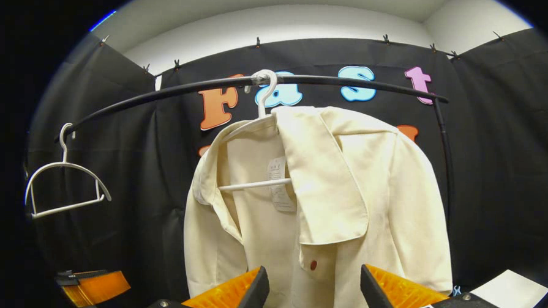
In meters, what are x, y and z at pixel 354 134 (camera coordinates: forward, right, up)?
(0.201, 0.087, 0.026)

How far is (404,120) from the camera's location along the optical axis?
822mm

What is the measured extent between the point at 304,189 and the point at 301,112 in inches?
4.28

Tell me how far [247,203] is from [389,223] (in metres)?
0.222

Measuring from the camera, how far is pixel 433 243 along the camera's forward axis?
119 millimetres

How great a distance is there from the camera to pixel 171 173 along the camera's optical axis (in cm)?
99.0

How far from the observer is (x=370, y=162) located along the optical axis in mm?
180

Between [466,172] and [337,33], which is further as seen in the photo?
[337,33]

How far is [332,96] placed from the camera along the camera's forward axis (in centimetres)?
89.2

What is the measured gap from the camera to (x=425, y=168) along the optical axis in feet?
0.493

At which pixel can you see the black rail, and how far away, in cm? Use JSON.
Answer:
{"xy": [308, 80], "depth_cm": 31.3}

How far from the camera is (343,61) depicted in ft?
3.146

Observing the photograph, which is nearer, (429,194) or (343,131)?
(429,194)

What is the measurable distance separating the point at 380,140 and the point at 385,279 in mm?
151

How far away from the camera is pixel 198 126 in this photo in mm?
1012

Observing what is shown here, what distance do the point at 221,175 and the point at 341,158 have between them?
8.48 inches

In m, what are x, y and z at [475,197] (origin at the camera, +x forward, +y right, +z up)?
(0.659, 1.176, -0.240)

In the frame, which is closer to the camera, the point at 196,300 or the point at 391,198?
the point at 196,300
